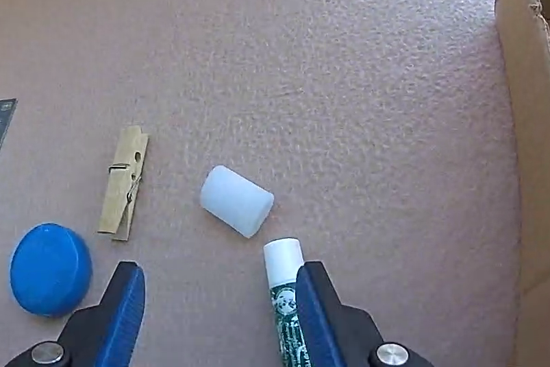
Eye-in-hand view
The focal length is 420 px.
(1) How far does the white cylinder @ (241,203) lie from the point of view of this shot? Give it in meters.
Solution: 0.182
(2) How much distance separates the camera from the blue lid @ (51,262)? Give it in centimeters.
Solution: 20.1
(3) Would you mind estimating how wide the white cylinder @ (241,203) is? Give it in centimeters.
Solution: 2.1
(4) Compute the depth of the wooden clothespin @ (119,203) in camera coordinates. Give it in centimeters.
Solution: 20.7
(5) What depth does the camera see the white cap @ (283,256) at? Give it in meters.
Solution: 0.163
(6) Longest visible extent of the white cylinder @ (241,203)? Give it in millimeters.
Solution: 31
